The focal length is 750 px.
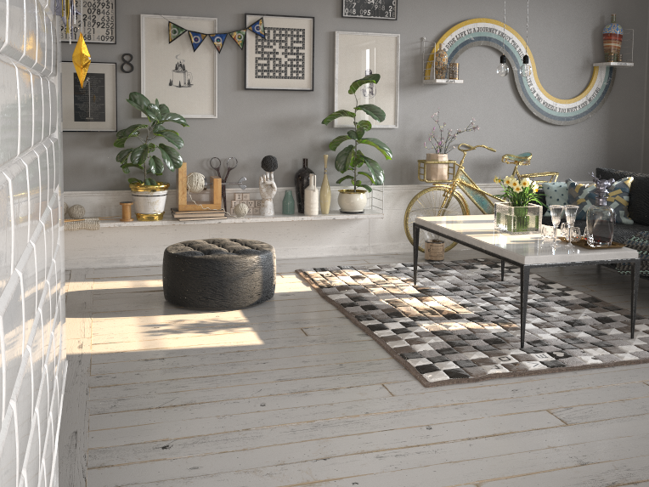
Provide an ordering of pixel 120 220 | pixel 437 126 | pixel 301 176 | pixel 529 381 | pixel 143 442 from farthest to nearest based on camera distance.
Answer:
pixel 437 126
pixel 301 176
pixel 120 220
pixel 529 381
pixel 143 442

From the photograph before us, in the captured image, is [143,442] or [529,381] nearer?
[143,442]

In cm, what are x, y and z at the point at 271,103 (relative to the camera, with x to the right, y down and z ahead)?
(-44, -115, 609)

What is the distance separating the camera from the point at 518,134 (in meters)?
6.78

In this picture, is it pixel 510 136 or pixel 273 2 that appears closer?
pixel 273 2

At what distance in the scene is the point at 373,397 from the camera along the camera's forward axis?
3.38 metres

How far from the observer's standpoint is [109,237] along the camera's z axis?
592 cm

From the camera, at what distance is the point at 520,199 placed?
4.58m

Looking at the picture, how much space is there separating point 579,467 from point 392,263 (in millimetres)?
3522

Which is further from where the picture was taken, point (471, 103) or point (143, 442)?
point (471, 103)

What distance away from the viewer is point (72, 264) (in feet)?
19.3

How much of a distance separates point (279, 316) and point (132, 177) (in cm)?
201

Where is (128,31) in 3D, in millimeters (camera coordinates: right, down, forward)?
(-1501, -1618, 5680)

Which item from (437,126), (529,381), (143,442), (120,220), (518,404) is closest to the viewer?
(143,442)

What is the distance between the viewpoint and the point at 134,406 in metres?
3.26

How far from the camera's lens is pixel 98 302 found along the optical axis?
16.1 ft

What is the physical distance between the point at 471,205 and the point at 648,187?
64.1 inches

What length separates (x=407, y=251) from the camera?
21.8 ft

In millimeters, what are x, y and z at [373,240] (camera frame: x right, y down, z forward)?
(425, -25, 6552)

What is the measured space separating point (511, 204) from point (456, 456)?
2180 millimetres

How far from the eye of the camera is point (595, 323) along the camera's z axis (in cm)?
447

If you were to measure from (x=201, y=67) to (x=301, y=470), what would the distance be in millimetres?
3922

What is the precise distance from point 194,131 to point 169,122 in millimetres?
202
